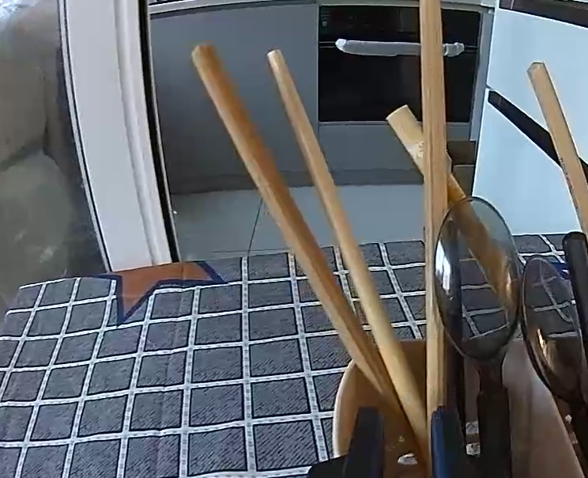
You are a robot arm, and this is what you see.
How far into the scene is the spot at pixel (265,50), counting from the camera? 168 centimeters.
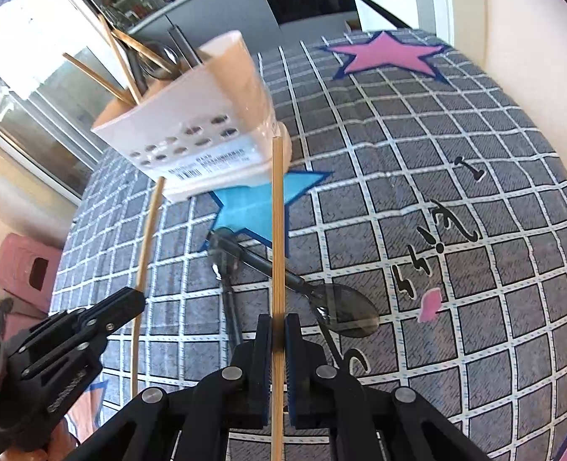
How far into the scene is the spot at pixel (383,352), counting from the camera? 14 centimeters.
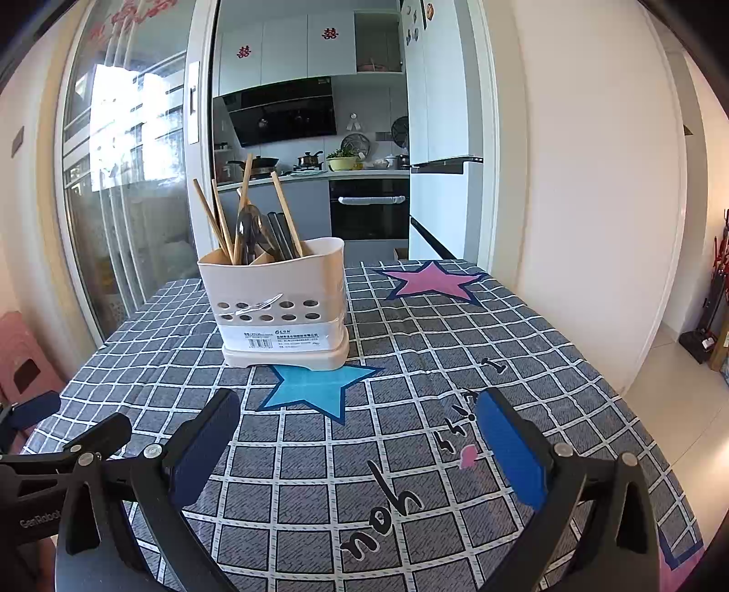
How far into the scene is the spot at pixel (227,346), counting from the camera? 30 centimeters.
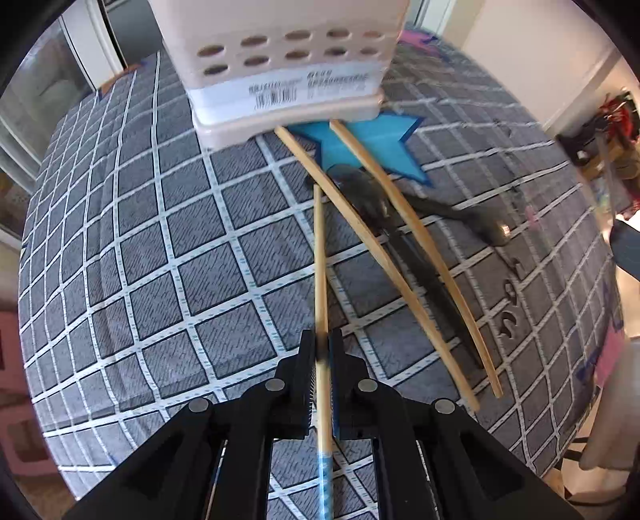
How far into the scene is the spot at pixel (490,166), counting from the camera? 14 centimeters.
